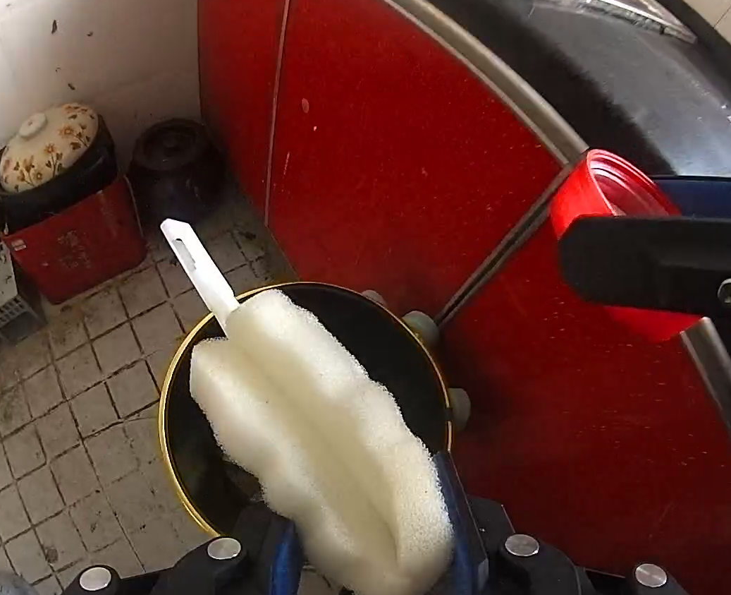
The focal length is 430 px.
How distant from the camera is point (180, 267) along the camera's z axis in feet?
2.98

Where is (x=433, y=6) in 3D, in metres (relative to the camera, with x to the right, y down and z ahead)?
(0.045, -0.203, 0.247)

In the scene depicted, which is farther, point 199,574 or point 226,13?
point 226,13

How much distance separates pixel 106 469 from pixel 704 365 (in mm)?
900

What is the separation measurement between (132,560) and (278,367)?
80.6 centimetres

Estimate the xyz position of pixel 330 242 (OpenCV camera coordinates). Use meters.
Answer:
(-0.048, -0.078, 0.608)

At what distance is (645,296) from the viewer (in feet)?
0.23

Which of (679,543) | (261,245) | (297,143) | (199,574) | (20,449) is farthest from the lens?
(261,245)

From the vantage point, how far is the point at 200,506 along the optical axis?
0.29 metres

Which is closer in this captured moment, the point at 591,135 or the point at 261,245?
the point at 591,135

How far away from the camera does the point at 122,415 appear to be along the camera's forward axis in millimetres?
736

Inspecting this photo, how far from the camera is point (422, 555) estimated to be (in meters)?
0.07

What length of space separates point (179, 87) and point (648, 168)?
96.9cm

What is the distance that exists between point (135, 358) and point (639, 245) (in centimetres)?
90.4

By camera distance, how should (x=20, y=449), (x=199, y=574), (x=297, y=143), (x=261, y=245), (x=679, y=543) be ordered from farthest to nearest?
(x=261, y=245) → (x=20, y=449) → (x=297, y=143) → (x=679, y=543) → (x=199, y=574)

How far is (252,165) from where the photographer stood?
769mm

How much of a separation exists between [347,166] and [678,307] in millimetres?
457

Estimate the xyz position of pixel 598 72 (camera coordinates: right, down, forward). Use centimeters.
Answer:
(11.7, -12.1, 17.9)

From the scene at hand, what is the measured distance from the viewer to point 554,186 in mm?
253

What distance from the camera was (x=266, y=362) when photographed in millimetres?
96

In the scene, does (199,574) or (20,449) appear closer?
(199,574)

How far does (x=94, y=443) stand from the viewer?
695 millimetres

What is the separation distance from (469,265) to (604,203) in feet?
0.96
